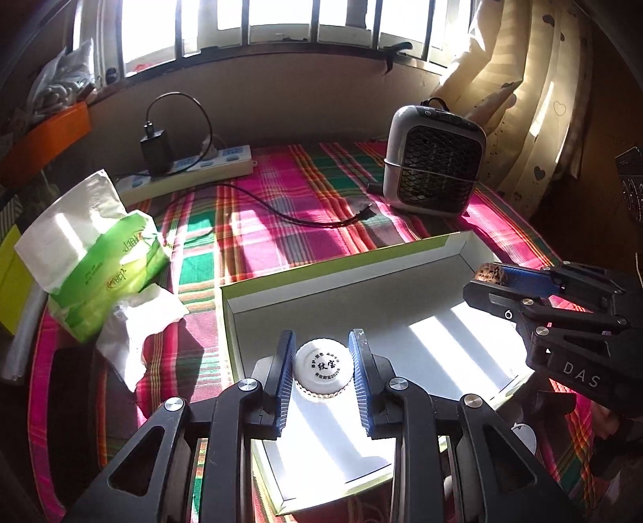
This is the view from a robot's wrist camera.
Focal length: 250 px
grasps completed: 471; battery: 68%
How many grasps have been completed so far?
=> 471 grasps
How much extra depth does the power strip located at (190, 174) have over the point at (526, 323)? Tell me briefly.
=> Approximately 8.8 in.
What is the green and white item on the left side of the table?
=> a pack of tissues
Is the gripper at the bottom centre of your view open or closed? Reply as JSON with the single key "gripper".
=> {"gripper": "open"}
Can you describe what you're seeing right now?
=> A black gripper with blue pads is around a round white object above a shallow open box on a plaid-covered table, with a tissue pack, a small heater, a power strip and a second gripper nearby.
